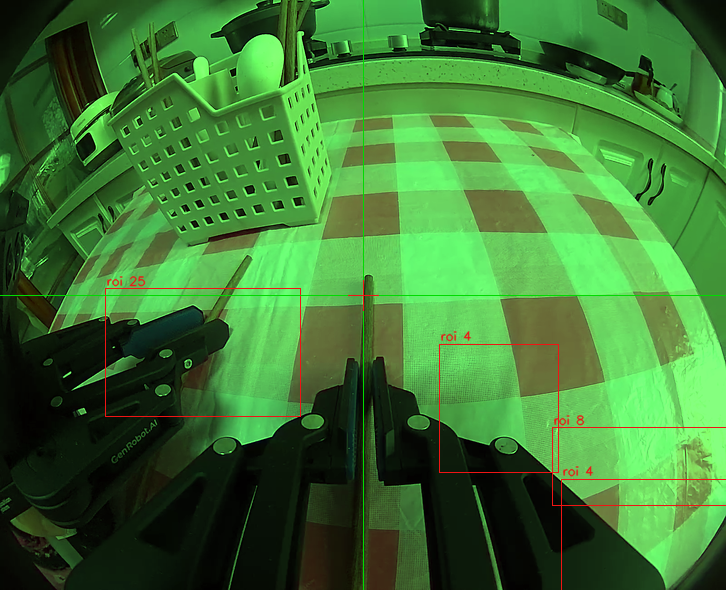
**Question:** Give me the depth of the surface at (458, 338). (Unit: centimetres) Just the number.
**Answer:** 13.7

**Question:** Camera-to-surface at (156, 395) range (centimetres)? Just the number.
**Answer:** 8.0

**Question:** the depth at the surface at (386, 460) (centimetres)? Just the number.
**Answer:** 6.8

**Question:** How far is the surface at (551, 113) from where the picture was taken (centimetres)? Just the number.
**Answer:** 31.3

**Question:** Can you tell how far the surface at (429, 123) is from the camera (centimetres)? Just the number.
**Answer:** 32.8

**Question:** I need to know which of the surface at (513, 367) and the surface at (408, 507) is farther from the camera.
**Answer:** surface at (513, 367)

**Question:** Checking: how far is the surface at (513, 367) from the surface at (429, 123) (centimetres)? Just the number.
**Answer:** 34.8

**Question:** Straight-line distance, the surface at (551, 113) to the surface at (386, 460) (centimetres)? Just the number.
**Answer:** 53.5

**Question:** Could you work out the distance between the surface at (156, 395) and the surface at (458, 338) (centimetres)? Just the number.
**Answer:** 14.0

